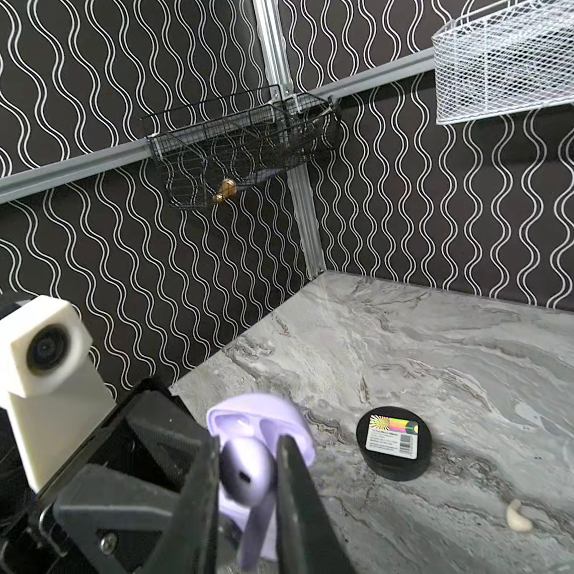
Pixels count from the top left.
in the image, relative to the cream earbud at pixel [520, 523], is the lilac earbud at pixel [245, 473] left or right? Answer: left
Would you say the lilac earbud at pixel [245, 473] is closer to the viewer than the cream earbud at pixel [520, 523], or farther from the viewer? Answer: closer
